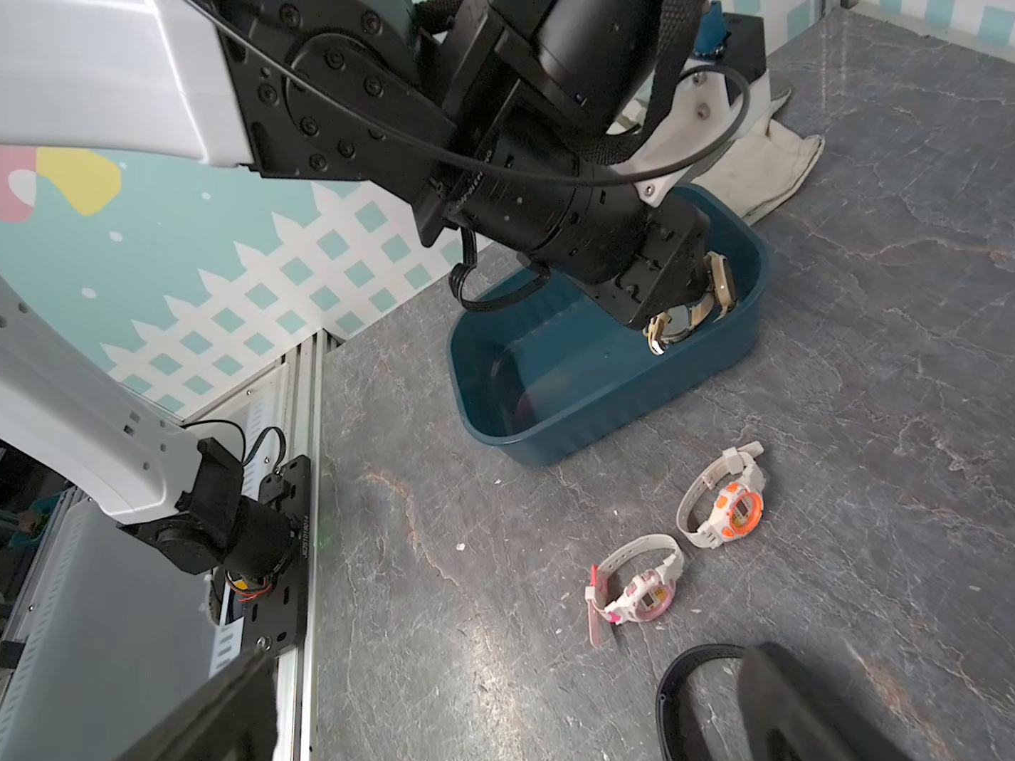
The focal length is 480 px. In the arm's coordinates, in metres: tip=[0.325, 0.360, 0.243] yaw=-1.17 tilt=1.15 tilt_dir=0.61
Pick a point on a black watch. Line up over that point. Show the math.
Black watch: pixel (690, 725)
Spot straight below the gripper: (685, 755)
Gap right in the picture ≈ 0.005 m
Gap up in the picture ≈ 0.013 m
Picture right, in the arm's axes = (cos(yaw), sin(yaw)) = (cos(-1.17), sin(-1.17)) = (0.390, -0.921)
Picture up, in the arm's axes = (-sin(yaw), cos(yaw)) = (0.921, 0.390)
Move = gap right * picture right + gap up * picture up = 0.005 * (0.390, -0.921) + 0.013 * (0.921, 0.390) = (0.014, 0.000) m
Target = tip + move = (0.325, 0.360) + (0.014, 0.000) = (0.339, 0.360) m
Distance to move = sqrt(0.014^2 + 0.000^2) = 0.014 m
Lined up to begin with (within 0.02 m)? 0.014 < 0.02, so yes
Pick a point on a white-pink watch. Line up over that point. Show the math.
White-pink watch: pixel (638, 591)
Spot straight below the gripper: (685, 755)
Gap right in the picture ≈ -0.007 m
Gap up in the picture ≈ 0.075 m
Picture right, in the arm's axes = (cos(yaw), sin(yaw)) = (cos(-1.17), sin(-1.17)) = (0.390, -0.921)
Picture up, in the arm's axes = (-sin(yaw), cos(yaw)) = (0.921, 0.390)
Move = gap right * picture right + gap up * picture up = -0.007 * (0.390, -0.921) + 0.075 * (0.921, 0.390) = (0.066, 0.036) m
Target = tip + move = (0.325, 0.360) + (0.066, 0.036) = (0.391, 0.396) m
Distance to move = sqrt(0.066^2 + 0.036^2) = 0.075 m
Lined up to begin with (within 0.02 m)? 0.075 >= 0.02, so no
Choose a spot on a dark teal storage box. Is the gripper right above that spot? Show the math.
Dark teal storage box: pixel (608, 413)
Spot straight below the gripper: (685, 755)
Gap right in the picture ≈ -0.008 m
Gap up in the picture ≈ 0.194 m
Picture right, in the arm's axes = (cos(yaw), sin(yaw)) = (cos(-1.17), sin(-1.17)) = (0.390, -0.921)
Picture up, in the arm's axes = (-sin(yaw), cos(yaw)) = (0.921, 0.390)
Move = gap right * picture right + gap up * picture up = -0.008 * (0.390, -0.921) + 0.194 * (0.921, 0.390) = (0.176, 0.083) m
Target = tip + move = (0.325, 0.360) + (0.176, 0.083) = (0.501, 0.443) m
Distance to move = sqrt(0.176^2 + 0.083^2) = 0.195 m
Lined up (within 0.02 m)? 0.195 >= 0.02, so no
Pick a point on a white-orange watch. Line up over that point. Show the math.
White-orange watch: pixel (722, 510)
Spot straight below the gripper: (685, 755)
Gap right in the picture ≈ 0.050 m
Gap up in the picture ≈ 0.112 m
Picture right, in the arm's axes = (cos(yaw), sin(yaw)) = (cos(-1.17), sin(-1.17)) = (0.390, -0.921)
Picture up, in the arm's axes = (-sin(yaw), cos(yaw)) = (0.921, 0.390)
Move = gap right * picture right + gap up * picture up = 0.050 * (0.390, -0.921) + 0.112 * (0.921, 0.390) = (0.123, -0.002) m
Target = tip + move = (0.325, 0.360) + (0.123, -0.002) = (0.448, 0.358) m
Distance to move = sqrt(0.123^2 + (-0.002)^2) = 0.123 m
Lined up to begin with (within 0.02 m)? 0.123 >= 0.02, so no
